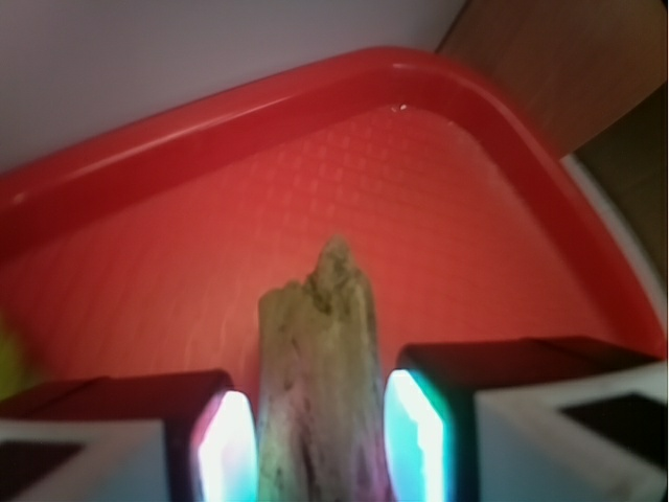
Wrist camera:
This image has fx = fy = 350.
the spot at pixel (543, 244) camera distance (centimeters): 14.2
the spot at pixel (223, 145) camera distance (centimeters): 11.5
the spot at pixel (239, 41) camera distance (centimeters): 10.0
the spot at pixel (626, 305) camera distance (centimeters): 13.1
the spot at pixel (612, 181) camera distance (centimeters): 16.3
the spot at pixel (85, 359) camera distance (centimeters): 9.6
